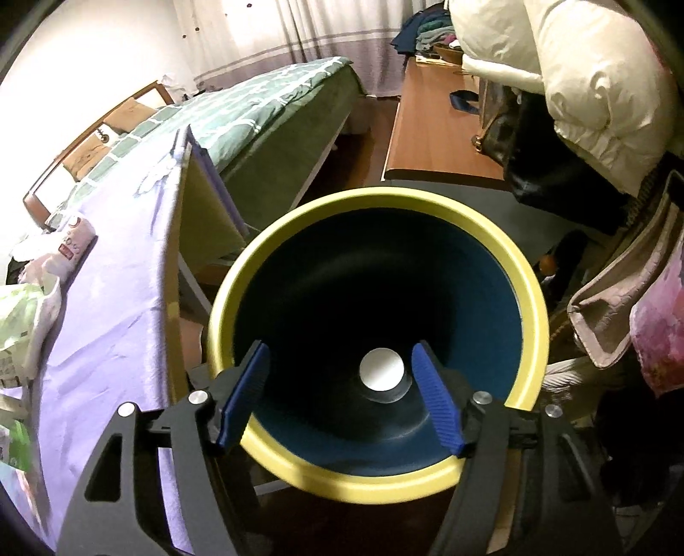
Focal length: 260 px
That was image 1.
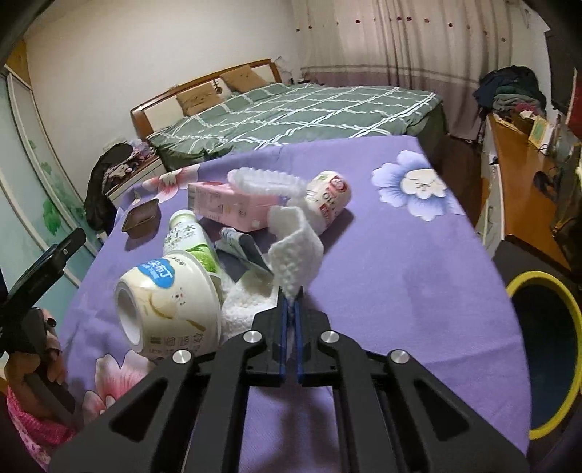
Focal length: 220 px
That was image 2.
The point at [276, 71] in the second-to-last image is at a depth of 1.539 m.
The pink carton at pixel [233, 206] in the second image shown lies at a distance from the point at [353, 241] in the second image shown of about 0.130 m.
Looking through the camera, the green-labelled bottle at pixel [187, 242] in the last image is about 0.189 m away.
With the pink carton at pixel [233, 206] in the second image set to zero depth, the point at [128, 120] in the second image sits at 1.336 m.
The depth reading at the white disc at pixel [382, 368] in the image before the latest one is 0.295 m.
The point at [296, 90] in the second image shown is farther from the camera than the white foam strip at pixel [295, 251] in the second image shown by 1.923 m.
